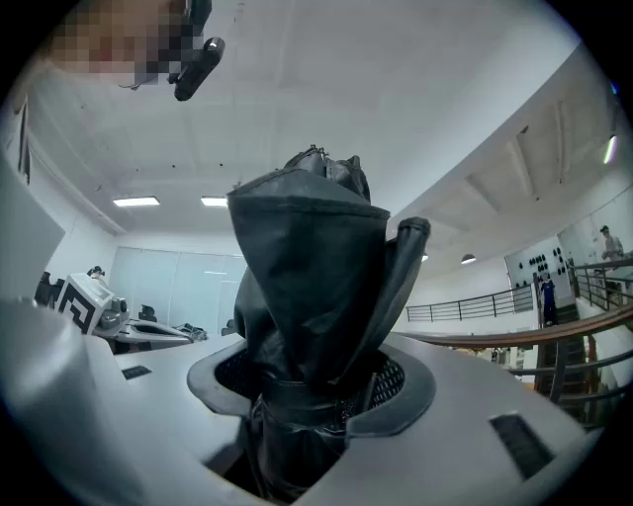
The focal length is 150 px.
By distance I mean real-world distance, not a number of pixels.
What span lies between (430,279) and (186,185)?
9.34 m

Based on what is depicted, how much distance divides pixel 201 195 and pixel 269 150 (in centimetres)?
195.5

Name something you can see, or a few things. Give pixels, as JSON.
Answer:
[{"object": "umbrella", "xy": [307, 287]}]

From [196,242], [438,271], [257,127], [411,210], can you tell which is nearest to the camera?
[411,210]

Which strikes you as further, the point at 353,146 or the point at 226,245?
the point at 226,245

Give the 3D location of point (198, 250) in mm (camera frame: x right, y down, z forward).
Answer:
(-2574, -50, 2774)

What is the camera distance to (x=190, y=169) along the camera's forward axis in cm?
215.7

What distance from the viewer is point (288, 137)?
1.97 m

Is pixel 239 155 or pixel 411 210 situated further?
pixel 239 155

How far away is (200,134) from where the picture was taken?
1640 mm

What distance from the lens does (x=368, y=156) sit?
1831 millimetres

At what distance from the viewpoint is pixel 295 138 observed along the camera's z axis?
198.8cm

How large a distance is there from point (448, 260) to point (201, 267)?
27.658 feet

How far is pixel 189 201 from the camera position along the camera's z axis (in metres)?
2.84

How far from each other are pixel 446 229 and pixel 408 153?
4891mm

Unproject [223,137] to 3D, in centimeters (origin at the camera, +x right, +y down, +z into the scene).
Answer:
(-147.9, -183.2, 179.6)

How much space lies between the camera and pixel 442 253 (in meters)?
5.40

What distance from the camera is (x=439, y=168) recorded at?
886 millimetres
